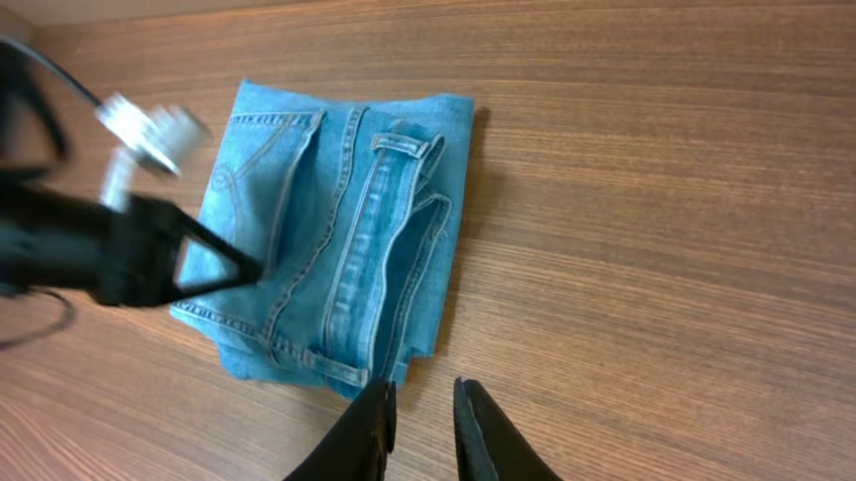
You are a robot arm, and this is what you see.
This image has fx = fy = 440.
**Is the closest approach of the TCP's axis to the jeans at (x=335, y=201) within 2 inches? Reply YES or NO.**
NO

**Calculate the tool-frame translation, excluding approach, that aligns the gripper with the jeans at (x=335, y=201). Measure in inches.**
left by 2.9 inches; down by 1.8 inches

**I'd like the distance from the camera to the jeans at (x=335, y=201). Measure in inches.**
13.8 inches

